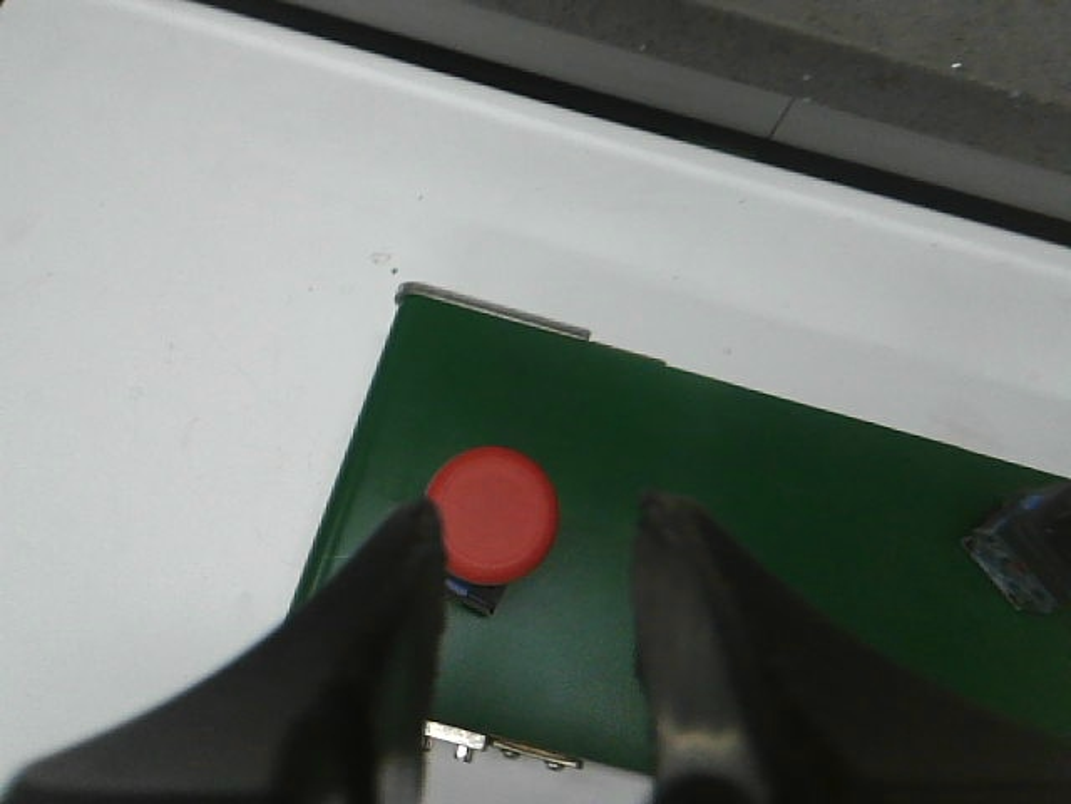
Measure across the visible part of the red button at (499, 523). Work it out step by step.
Real span ≈ 4.2 cm
Edges: (479, 447), (514, 580)
Span in the image = √((514 − 479)² + (580 − 447)²) = 138 px
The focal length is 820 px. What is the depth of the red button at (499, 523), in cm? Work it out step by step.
Depth = focal length × real span ÷ span in the image = 820 × 4.2 ÷ 138 = 25.0 cm
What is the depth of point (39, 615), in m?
0.33
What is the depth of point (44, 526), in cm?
34.5
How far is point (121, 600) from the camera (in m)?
0.34
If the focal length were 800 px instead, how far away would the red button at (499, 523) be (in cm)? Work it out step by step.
Depth = focal length × real span ÷ span in the image = 800 × 4.2 ÷ 138 = 24.3 cm
